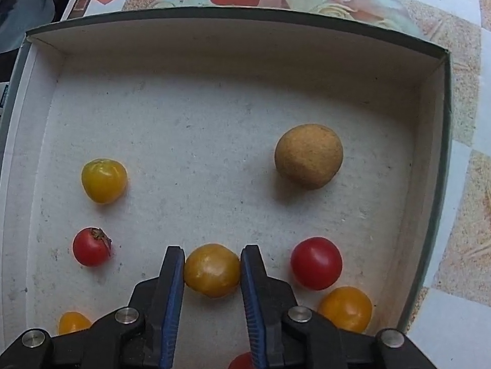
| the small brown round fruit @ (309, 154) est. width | 23 mm |
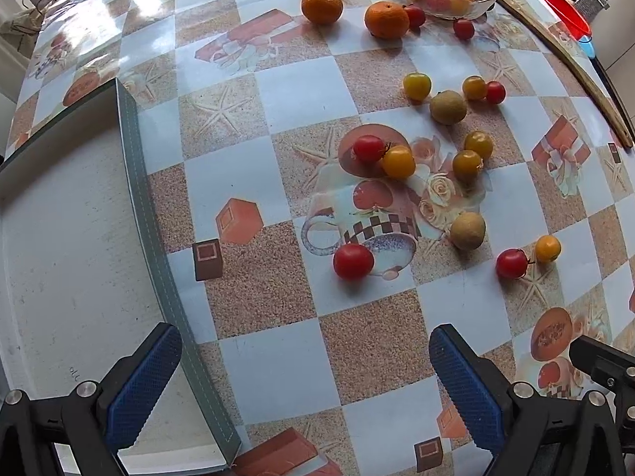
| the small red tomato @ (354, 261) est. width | 24 mm |
